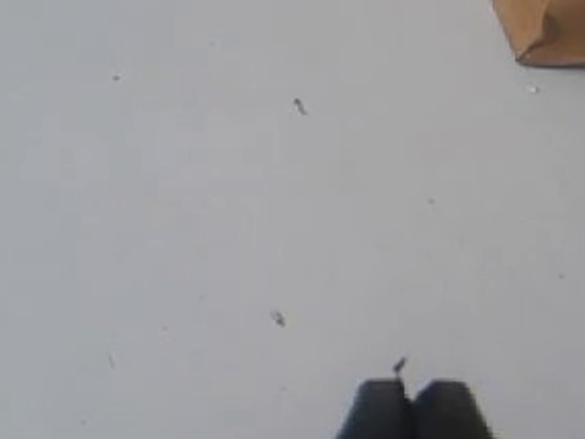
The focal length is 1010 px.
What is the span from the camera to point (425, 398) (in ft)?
0.364

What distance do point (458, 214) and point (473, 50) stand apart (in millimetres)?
72

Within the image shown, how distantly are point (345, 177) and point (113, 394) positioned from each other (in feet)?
0.299

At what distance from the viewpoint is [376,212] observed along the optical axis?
0.939ft

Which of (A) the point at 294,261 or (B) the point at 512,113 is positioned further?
(B) the point at 512,113

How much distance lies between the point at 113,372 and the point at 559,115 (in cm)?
15.8

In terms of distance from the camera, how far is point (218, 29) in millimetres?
332

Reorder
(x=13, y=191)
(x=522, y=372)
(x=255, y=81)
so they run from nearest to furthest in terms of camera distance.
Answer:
(x=522, y=372)
(x=13, y=191)
(x=255, y=81)

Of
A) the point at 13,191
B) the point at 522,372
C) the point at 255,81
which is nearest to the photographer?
the point at 522,372

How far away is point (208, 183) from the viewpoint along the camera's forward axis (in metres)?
0.291

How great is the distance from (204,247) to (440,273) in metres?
0.064

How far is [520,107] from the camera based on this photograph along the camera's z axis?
0.315 m

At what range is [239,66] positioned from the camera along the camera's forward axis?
32.2 cm

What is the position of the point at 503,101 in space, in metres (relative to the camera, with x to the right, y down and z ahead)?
(0.067, -0.038, 0.316)

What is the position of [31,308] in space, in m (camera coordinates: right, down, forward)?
(-0.064, 0.022, 0.263)

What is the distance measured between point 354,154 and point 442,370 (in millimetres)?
76

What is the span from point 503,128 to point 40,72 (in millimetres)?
143

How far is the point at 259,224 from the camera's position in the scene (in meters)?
0.282

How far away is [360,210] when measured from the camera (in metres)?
0.286

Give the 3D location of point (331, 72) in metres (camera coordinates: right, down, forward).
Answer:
(0.012, -0.047, 0.322)

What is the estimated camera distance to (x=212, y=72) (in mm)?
320

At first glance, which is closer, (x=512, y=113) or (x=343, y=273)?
(x=343, y=273)
